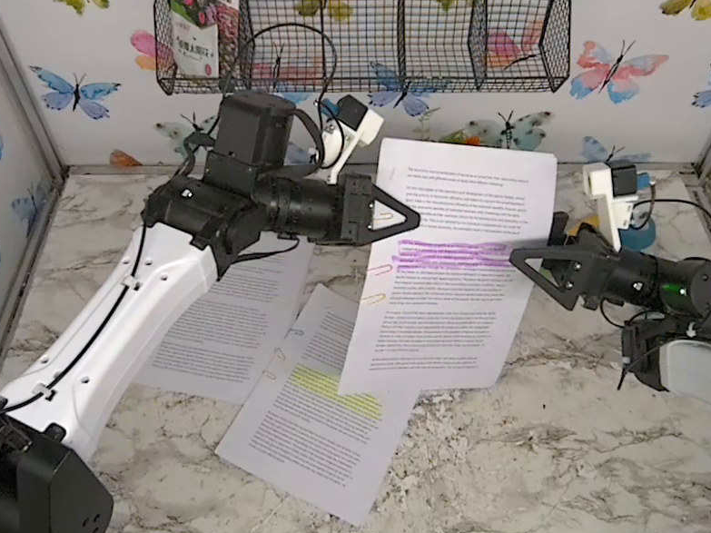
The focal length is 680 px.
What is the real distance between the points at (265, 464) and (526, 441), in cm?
34.8
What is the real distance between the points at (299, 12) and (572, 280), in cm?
57.3
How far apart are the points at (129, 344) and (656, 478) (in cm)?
71.9
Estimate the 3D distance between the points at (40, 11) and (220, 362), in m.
0.587
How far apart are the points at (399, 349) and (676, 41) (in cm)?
68.3
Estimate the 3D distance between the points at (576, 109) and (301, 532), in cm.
80.3
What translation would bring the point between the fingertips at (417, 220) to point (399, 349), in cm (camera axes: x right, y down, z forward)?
-1.4, 14.3, 5.9
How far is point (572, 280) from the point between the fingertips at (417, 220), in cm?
16.5
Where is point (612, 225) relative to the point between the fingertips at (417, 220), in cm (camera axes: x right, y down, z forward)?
19.6, 0.6, -1.4
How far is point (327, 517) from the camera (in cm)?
85.0
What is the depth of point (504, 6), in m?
0.983
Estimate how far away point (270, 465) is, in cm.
89.6
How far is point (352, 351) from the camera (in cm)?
74.5
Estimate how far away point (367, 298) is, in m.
0.714
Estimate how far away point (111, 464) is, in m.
0.898
